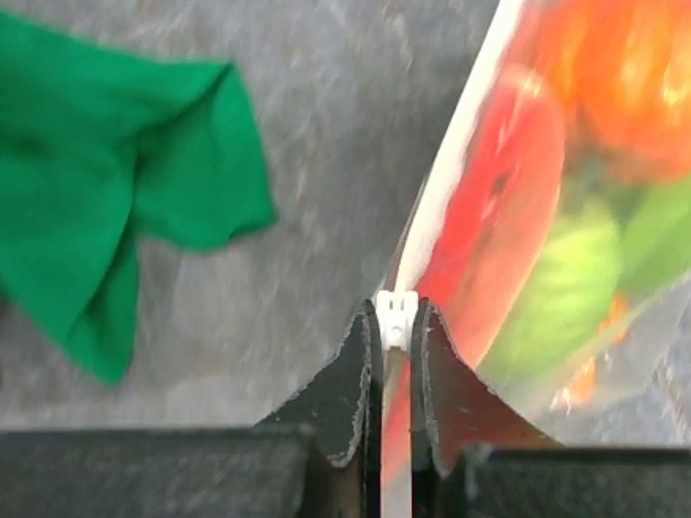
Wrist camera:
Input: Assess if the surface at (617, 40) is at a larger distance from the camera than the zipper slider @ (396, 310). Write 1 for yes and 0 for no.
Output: 1
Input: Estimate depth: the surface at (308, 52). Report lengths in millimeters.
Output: 392mm.
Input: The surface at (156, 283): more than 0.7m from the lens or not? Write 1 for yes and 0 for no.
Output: 0
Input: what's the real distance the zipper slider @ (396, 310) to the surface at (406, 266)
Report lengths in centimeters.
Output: 1.2cm.
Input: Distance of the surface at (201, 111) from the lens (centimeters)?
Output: 39.1cm.
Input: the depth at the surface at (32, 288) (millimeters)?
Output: 381mm.
